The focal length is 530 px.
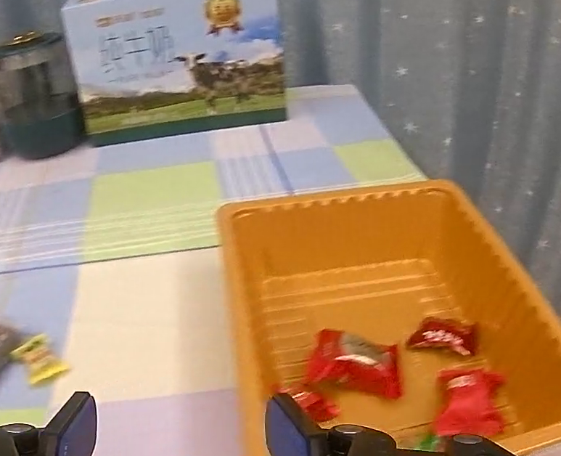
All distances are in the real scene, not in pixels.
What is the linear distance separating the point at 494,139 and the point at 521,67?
17.7 centimetres

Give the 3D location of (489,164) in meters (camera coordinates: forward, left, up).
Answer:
(1.167, -0.478, 0.148)

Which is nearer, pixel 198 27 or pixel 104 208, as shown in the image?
pixel 104 208

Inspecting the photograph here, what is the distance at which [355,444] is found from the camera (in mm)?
90

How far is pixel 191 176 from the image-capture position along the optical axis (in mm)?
627

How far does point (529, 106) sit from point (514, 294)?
87.6 centimetres

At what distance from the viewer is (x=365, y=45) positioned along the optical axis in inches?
35.94

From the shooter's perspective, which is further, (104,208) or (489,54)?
(489,54)

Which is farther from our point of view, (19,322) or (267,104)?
(267,104)

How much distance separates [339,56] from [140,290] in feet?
1.985

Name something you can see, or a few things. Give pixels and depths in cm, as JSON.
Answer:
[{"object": "dark jar", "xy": [30, 99], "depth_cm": 66.3}, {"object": "milk carton", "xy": [174, 60], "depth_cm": 67.2}]

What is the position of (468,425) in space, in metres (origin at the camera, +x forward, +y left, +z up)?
(0.312, -0.122, -0.119)

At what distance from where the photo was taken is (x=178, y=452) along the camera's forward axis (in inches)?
12.85

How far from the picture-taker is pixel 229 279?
37.3 centimetres

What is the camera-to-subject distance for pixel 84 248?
1.693ft

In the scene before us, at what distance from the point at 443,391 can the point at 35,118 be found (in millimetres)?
599

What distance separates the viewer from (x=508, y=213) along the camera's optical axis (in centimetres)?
123.1

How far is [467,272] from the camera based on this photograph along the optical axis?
42.4 cm
